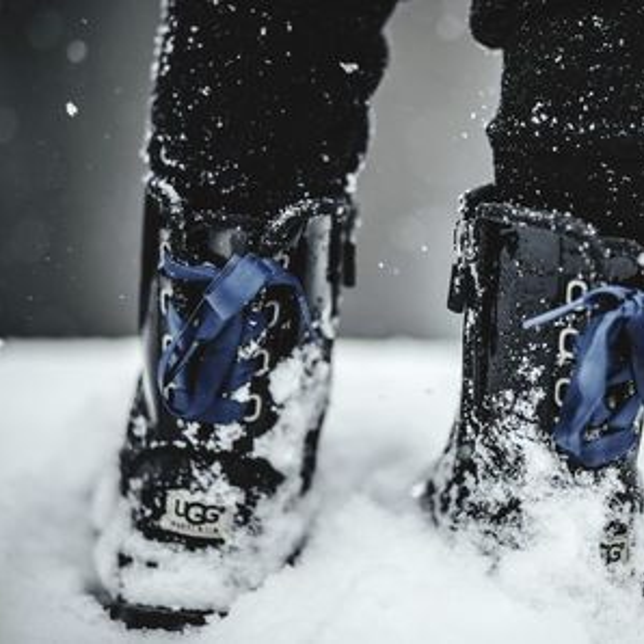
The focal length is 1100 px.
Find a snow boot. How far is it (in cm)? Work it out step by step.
Position in the image: (221, 407)
Edges: (169, 627), (286, 208)
Size in pixels = √((286 − 169)² + (627 − 208)²) = 435 px
Physical size ≈ 24.0 cm
Depth = focal length × physical size ÷ size in pixels = 1100 × 24.0 ÷ 435 = 60.7 cm
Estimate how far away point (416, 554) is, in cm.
60.6
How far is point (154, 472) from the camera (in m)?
0.61
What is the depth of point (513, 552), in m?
0.59
